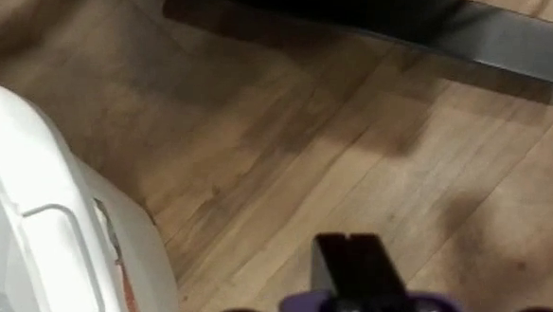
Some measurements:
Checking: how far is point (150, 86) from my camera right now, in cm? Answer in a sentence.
Relative to the camera, point (150, 86) sits at a depth of 105.6 cm.

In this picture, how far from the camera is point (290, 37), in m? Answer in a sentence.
From the viewpoint of this photo, point (290, 37) is 1.072 m away.

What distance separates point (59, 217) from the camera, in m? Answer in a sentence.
Point (59, 217) lies at roughly 0.450 m from the camera.

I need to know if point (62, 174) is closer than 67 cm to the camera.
Yes.

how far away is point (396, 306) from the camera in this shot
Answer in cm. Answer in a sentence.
The camera is separated from point (396, 306) by 13.3 cm.

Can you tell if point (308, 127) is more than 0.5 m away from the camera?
Yes.

